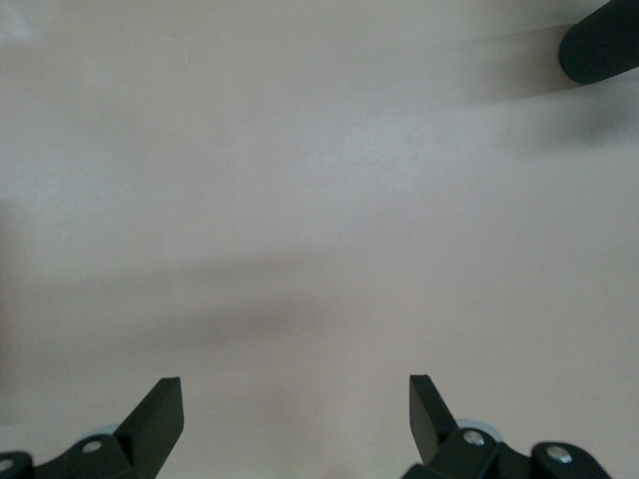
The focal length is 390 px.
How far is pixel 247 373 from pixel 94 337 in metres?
0.269

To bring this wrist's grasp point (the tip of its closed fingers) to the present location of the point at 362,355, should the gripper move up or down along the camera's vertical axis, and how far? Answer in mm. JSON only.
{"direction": "down", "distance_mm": 136}

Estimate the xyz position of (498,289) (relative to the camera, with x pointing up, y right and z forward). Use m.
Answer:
(-0.082, 0.295, 0.643)

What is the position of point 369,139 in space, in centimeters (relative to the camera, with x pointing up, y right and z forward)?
(16.3, 7.6, 61.6)

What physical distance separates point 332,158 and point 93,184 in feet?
1.291

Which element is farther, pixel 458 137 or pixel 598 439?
pixel 598 439

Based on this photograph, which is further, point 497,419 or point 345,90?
point 497,419

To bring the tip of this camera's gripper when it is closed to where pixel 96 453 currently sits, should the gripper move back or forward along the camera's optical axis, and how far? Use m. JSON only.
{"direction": "back", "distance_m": 0.064}

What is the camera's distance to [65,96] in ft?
2.003

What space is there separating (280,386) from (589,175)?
2.040ft

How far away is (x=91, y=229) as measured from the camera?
2.086 feet

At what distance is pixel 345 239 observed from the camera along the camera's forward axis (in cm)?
63.5

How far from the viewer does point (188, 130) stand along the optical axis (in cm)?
61.6

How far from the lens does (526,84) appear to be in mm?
605

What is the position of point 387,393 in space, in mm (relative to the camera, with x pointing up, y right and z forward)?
(-264, 114, 666)

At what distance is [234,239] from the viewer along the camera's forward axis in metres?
0.636

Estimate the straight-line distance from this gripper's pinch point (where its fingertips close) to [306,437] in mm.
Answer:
587

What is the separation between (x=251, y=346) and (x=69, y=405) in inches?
13.43

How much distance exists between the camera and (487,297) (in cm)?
64.5

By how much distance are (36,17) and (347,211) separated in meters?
0.572

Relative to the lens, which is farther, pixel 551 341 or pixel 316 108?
pixel 551 341

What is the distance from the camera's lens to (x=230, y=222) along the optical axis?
0.633 metres

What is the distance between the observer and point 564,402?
2.184 feet

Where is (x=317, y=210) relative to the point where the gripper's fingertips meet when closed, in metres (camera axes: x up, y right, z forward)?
(0.110, 0.003, 0.466)

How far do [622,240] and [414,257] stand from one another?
0.345m
